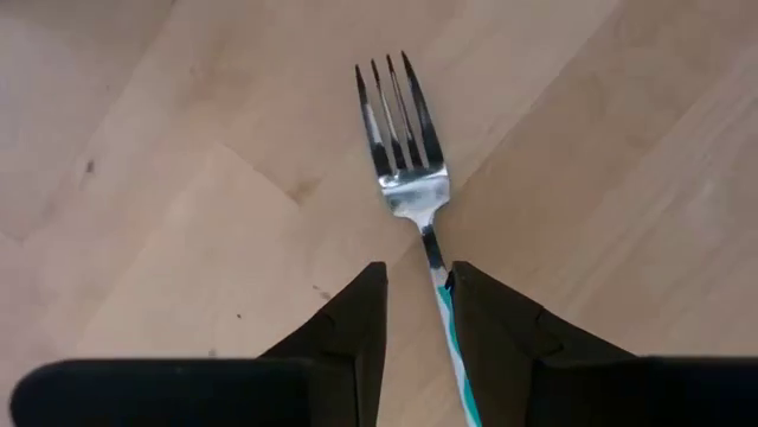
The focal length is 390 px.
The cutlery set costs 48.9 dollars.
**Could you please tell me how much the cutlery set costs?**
48.9 dollars

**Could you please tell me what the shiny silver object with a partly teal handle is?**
It is a metal fork.

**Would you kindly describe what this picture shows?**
A metal fork with a partly teal handle lies on a light wooden surface, with the black jaws of a gripper at the bottom of the view.

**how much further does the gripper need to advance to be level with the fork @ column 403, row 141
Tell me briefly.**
About 61 mm.

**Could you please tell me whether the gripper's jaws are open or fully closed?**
They are open.

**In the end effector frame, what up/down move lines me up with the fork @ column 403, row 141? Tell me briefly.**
Moving 31 mm up aligns it.

